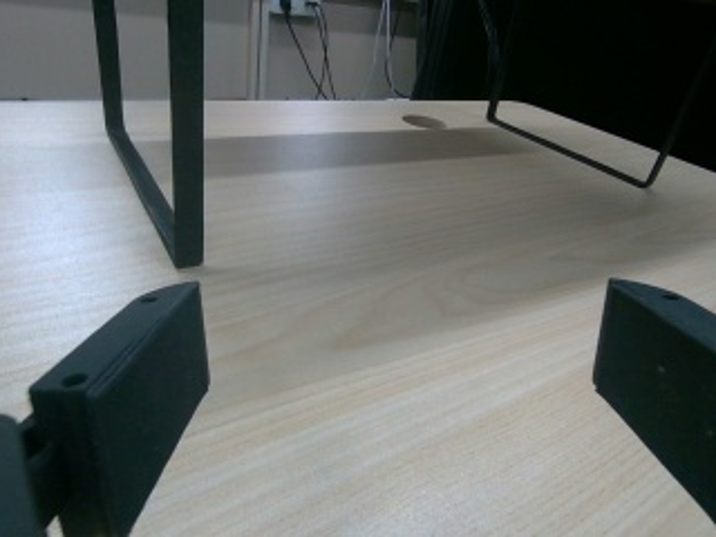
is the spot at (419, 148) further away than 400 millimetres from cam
yes

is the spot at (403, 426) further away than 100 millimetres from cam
yes

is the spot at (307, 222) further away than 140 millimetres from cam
yes

